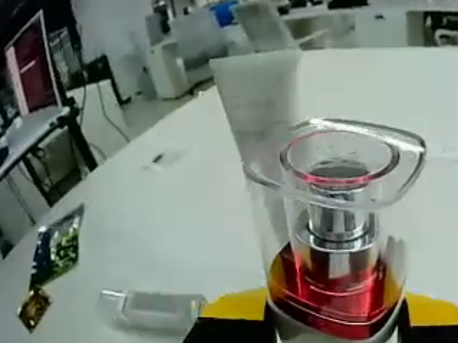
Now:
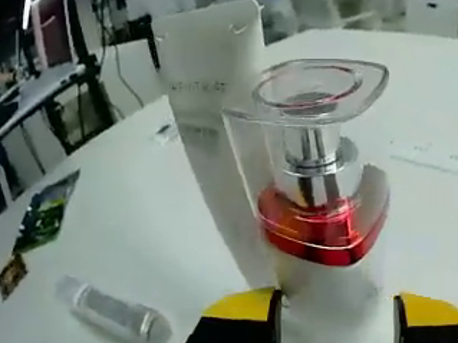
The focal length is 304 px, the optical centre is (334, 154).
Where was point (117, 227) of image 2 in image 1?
[137, 245]
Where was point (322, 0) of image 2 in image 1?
[274, 24]
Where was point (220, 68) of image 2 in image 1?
[273, 88]
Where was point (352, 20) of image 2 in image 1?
[304, 41]
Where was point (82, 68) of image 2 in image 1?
[67, 110]
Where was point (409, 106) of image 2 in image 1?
[372, 111]
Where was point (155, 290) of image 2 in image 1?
[191, 286]
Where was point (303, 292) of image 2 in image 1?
moved
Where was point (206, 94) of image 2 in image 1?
[262, 105]
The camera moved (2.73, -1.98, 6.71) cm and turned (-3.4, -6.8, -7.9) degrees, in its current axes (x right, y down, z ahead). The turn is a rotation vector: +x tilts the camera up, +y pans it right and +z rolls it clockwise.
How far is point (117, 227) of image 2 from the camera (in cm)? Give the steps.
In image 1: (137, 245)
Lens distortion: too large to triangulate
Estimated depth ≈ 26.5 cm
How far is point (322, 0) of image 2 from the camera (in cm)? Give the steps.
In image 1: (274, 24)
Lens distortion: too large to triangulate
Estimated depth ≈ 158.9 cm
